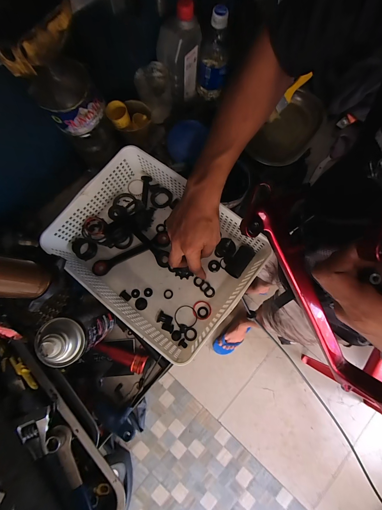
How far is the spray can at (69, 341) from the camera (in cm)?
33.5
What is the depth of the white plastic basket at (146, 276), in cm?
41.4
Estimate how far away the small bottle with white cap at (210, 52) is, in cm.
48.2
